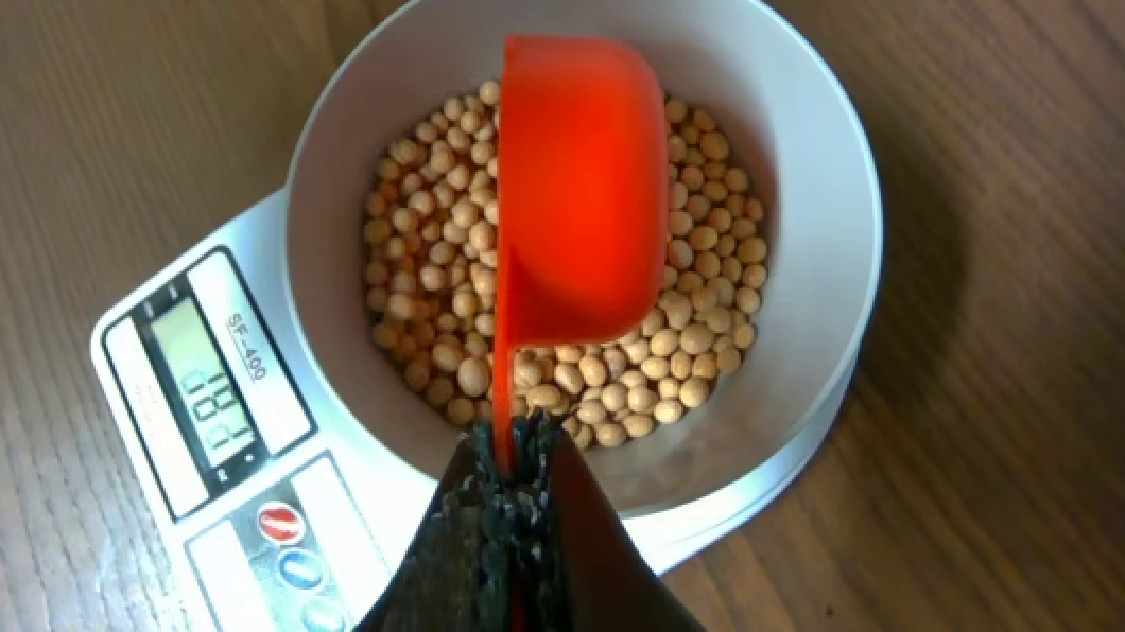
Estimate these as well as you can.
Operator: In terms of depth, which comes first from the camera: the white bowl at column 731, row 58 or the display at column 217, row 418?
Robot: The white bowl is closer to the camera.
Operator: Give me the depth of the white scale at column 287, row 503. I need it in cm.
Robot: It's 19.8 centimetres away.
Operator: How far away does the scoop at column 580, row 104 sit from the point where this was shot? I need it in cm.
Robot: The depth is 12.2 centimetres.
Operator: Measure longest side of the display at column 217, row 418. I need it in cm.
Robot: Approximately 5.0 centimetres.
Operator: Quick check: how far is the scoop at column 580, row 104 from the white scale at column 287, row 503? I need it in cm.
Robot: Just about 14.6 centimetres.
